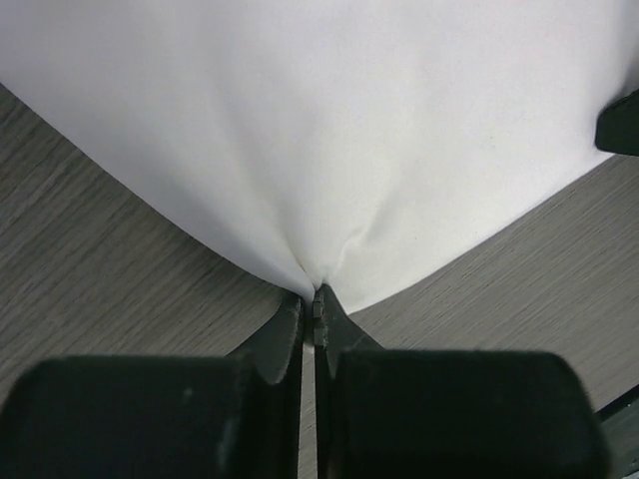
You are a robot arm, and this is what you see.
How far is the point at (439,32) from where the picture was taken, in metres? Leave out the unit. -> 0.113
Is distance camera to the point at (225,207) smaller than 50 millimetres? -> Nope.
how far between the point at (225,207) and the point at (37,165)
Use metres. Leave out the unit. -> 0.052
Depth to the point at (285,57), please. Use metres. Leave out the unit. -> 0.106
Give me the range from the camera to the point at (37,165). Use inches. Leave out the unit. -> 4.3
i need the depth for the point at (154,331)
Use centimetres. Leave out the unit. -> 14.5
